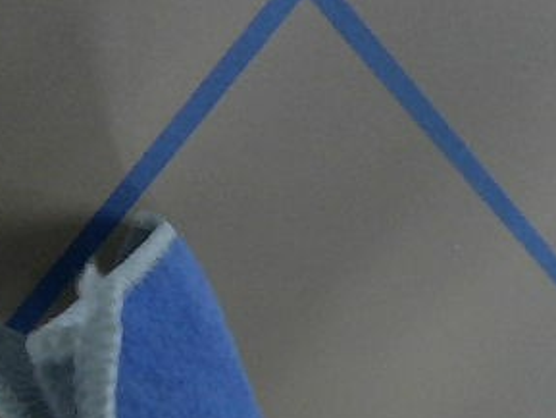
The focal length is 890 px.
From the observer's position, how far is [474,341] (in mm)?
461

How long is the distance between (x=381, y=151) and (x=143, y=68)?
0.116 metres

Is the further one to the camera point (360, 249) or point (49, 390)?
point (360, 249)

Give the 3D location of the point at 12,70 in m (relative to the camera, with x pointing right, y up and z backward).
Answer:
(-0.089, 0.046, -0.300)

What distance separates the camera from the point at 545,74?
418mm

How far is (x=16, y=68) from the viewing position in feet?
0.984

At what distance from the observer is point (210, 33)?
12.98 inches

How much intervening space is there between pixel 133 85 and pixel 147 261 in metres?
0.064

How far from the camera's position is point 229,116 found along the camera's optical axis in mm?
345

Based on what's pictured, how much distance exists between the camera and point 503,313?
1.521 ft

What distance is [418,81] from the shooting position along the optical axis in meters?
0.384

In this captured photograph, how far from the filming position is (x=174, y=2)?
319 mm

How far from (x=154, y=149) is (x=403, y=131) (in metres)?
0.114

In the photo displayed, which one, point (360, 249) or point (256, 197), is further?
point (360, 249)

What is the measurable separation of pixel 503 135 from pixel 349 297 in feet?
0.337

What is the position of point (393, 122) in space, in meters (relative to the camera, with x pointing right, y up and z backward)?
(0.049, 0.036, -0.385)

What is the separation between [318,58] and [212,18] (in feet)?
0.161

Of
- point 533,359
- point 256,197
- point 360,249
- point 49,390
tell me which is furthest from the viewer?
point 533,359

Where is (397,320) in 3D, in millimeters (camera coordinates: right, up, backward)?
(57, -54, -428)

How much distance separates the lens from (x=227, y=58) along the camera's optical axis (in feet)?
1.105

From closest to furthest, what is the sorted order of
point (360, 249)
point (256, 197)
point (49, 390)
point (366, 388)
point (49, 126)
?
1. point (49, 390)
2. point (49, 126)
3. point (256, 197)
4. point (360, 249)
5. point (366, 388)

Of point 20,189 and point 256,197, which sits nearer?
point 20,189

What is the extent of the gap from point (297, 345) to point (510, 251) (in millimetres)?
124
